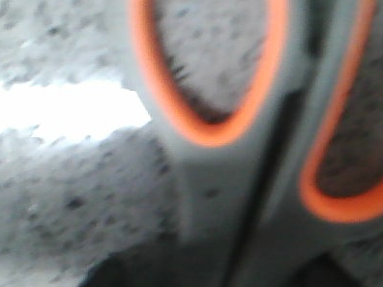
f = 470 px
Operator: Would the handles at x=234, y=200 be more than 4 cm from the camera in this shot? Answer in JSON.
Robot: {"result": true}
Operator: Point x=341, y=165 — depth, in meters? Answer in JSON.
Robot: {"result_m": 0.112}
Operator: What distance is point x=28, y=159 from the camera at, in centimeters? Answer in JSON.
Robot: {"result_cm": 11.6}
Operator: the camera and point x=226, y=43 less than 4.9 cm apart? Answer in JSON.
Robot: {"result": false}
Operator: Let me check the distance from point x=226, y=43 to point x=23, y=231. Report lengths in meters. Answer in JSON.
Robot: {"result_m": 0.069}
